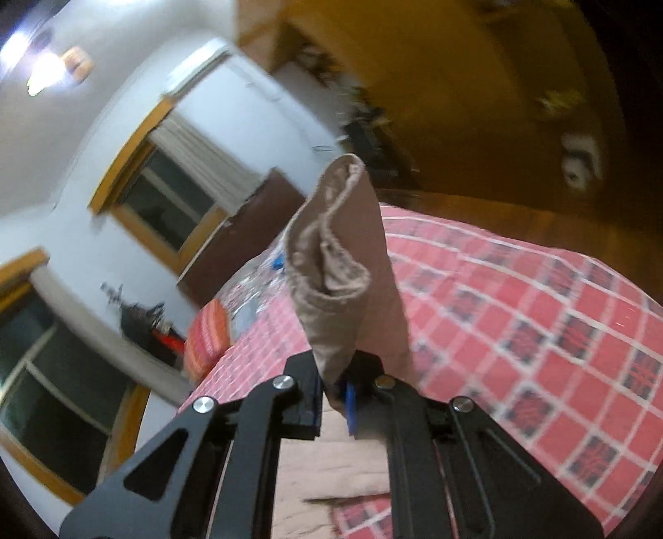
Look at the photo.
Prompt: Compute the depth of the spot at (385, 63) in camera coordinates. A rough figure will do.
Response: Roughly 4 ft from the viewpoint.

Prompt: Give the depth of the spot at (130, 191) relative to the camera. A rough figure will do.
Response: 7 ft.

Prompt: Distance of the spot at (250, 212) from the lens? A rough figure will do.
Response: The depth is 8 ft.

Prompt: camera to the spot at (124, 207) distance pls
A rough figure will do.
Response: The depth is 7 ft.

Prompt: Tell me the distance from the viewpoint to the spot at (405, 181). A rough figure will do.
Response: 7 ft from the camera.

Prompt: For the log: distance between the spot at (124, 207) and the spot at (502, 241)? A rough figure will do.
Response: Best guess: 11 ft.

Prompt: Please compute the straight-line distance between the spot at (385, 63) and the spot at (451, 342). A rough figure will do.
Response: About 5 ft, straight-line.

